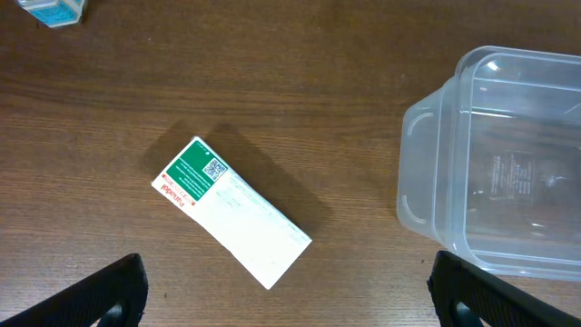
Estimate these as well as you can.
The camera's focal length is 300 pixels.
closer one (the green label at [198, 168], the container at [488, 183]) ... The green label.
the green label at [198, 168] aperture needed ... 1.3 in.
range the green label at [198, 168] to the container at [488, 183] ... 10.2 in.
